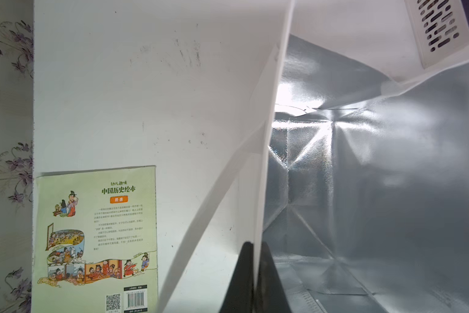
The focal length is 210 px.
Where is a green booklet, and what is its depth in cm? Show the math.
Location: (95, 245)
Opposite edges: (34, 244), (156, 242)
Size in the image = sqrt((156 - 34)^2 + (244 - 242)^2) = 122 px
Actual size: about 19.6 cm
Depth = focal length * actual size / size in the image = 210 * 19.6 / 122 = 33.7 cm
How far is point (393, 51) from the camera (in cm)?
42.0
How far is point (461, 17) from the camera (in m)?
0.340
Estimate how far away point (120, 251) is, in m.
0.341
